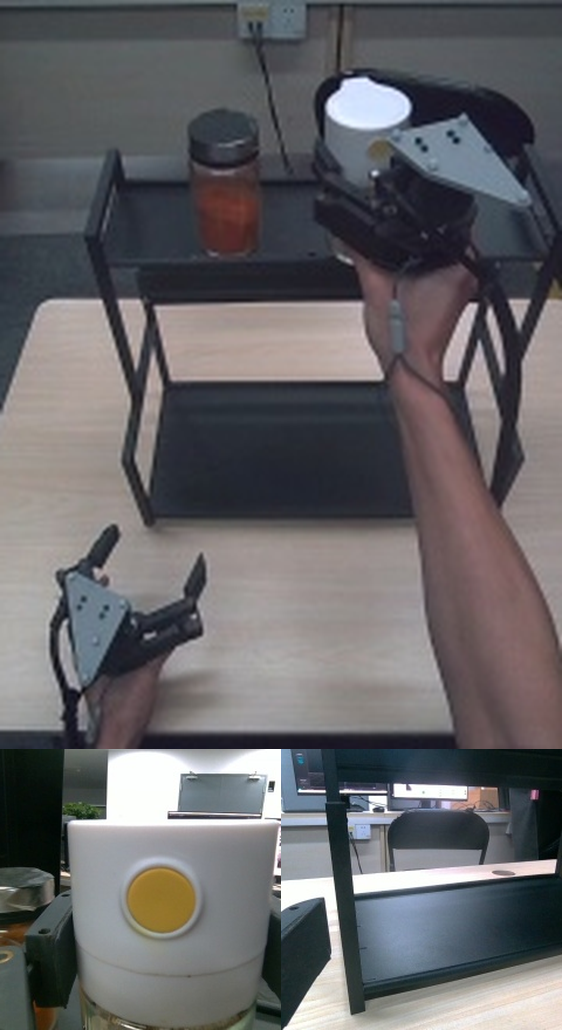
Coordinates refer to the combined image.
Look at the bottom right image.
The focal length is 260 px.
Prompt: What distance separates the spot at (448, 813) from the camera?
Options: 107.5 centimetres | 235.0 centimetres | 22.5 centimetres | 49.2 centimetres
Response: 107.5 centimetres

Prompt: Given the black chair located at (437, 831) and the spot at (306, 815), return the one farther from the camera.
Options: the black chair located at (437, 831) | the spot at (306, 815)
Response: the spot at (306, 815)

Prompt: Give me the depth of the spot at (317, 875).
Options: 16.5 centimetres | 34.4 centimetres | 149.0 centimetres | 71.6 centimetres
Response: 149.0 centimetres

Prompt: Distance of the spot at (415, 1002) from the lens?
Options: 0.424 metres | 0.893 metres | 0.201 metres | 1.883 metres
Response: 0.201 metres

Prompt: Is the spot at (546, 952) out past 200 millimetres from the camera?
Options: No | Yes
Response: Yes

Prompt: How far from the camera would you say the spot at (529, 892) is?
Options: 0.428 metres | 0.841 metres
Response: 0.428 metres

